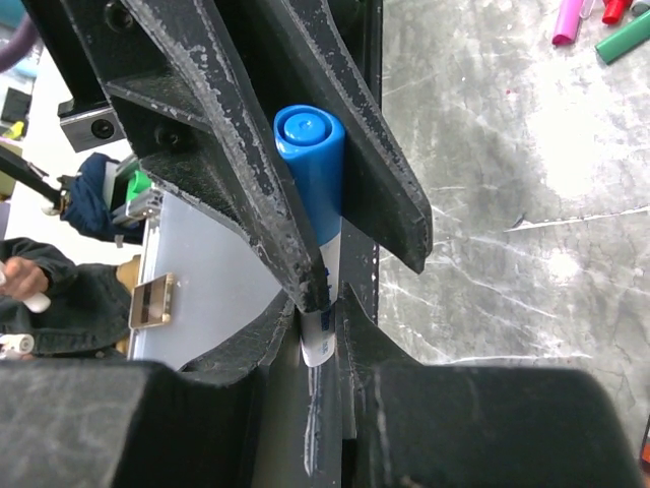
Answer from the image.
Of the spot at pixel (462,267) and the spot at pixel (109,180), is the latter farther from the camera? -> yes
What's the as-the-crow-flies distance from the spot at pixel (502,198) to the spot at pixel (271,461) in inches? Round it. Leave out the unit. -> 9
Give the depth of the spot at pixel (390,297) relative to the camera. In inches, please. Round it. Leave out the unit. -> 12
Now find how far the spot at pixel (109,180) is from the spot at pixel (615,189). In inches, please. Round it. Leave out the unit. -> 37
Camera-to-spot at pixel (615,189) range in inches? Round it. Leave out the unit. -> 9
